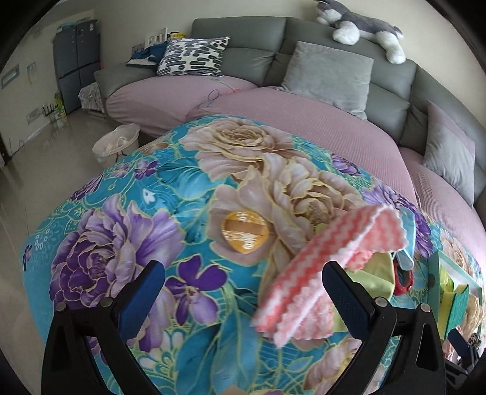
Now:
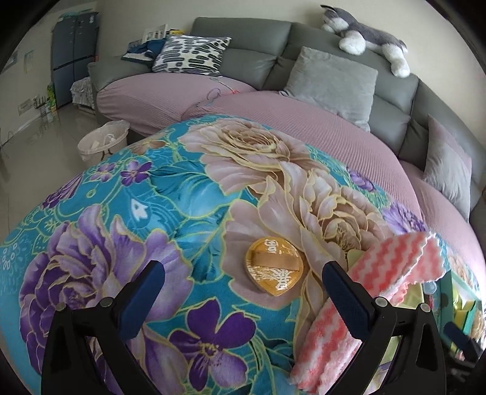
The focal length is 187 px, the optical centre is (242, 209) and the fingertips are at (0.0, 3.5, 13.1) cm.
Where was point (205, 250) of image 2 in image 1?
[195, 222]
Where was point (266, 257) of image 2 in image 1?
[237, 224]
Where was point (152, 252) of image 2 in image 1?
[157, 225]
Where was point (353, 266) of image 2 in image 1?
[316, 235]
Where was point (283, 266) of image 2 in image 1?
[251, 231]
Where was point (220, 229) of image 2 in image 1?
[207, 206]
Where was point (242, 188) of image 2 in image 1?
[227, 176]
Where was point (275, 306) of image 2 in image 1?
[246, 263]
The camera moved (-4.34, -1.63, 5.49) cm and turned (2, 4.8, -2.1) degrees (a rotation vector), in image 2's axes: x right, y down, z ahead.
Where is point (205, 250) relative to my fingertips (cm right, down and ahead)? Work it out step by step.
Match in image 1: (195, 222)
Lens distortion: small
With the camera's turn undone = (195, 222) rotated by (-2, -4.8, 2.1) degrees = (177, 227)
Disparity in x = 177 − 205 = -28 px
Pixels from centre = 177 − 242 = -65 px
Depth = (focal length × move right − pixels from centre × move ahead) / disparity = (187 × (-4.34) − (-65) × 5.49) / (-28) = (-811.58 − (-356.85)) / (-28) = -454.73 / (-28) = 16.2 cm
Right of the camera ≈ -3.3 cm
Down from the camera ≈ 3.7 cm
Offset = (right, down, depth) − fingertips = (-3.3, 3.7, 16.2) − (0.0, 3.5, 13.1) = (-3.3, 0.2, 3.1) cm
Between the fingers? no
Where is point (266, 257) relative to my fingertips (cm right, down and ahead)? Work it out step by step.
Match in image 1: (237, 224)
Lens distortion: small
With the camera's turn undone = (237, 224) rotated by (-2, -4.8, 2.1) degrees = (221, 230)
Disparity in x = 221 − 266 = -45 px
Pixels from centre = 221 − 242 = -21 px
Depth = (focal length × move right − pixels from centre × move ahead) / disparity = (187 × (-4.34) − (-21) × 5.49) / (-45) = (-811.58 − (-115.29)) / (-45) = -696.29 / (-45) = 15.5 cm
Right of the camera ≈ 2.1 cm
Down from the camera ≈ 4.1 cm
Offset = (right, down, depth) − fingertips = (2.1, 4.1, 15.5) − (0.0, 3.5, 13.1) = (2.1, 0.6, 2.4) cm
Between the fingers? no
